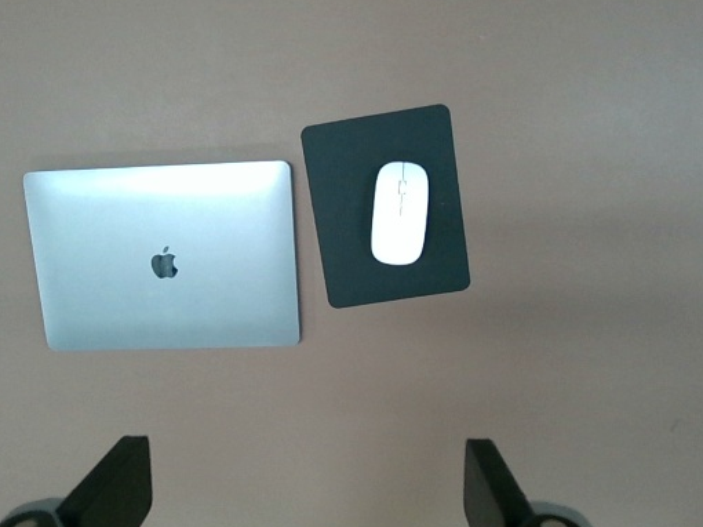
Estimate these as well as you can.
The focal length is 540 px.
camera range to the surface at 288,446: 25.8 in
camera-to-surface at 527,302 distance: 24.4 in
the surface at 443,409 distance from the surface at 414,180: 10.9 in
